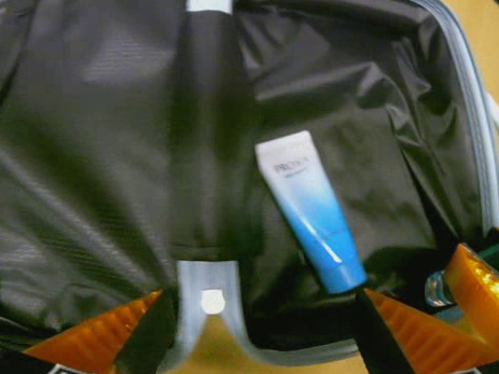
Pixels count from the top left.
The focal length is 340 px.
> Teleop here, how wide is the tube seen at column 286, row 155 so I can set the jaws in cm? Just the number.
3.7
